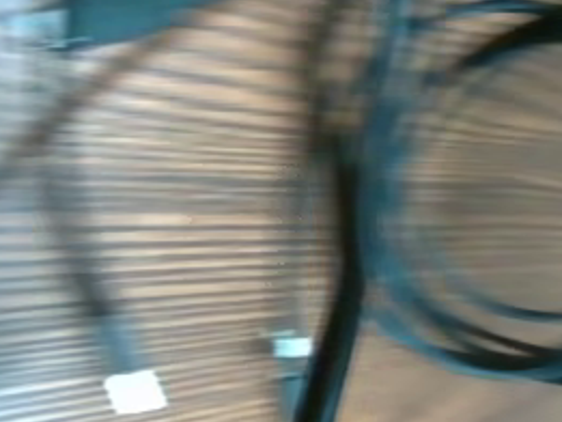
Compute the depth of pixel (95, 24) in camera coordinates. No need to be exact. Pixel (95, 24) sits about 0.16 m away.
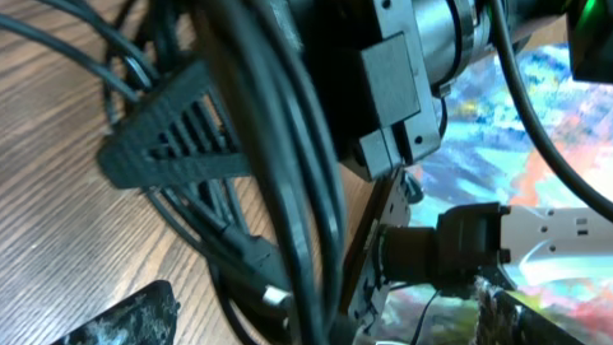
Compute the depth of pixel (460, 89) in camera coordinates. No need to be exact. Pixel (460, 89) sits about 0.93 m away.
